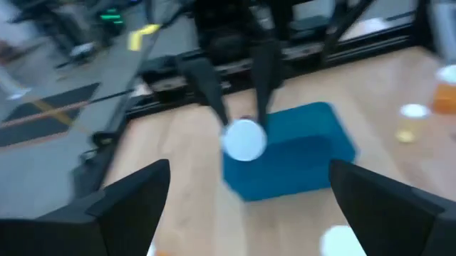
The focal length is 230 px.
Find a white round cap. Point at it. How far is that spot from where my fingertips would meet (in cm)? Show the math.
Where the fingertips would meet: pixel (251, 170), depth ≈ 11.0 cm
White round cap: pixel (244, 141), depth ≈ 14.3 cm
Ahead = object depth - fingertip depth = 14.3 - 11.0 = 3.3 cm
Right of the fingertips ≈ -0.1 cm
Down from the fingertips ≈ -1.2 cm
Total distance = √(ahead² + right² + down²) = √(3.3² + (-0.1)² + (-1.2)²) = 3.5 cm
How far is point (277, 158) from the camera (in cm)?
40.1
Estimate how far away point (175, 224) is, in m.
0.373
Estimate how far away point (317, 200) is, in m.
0.333
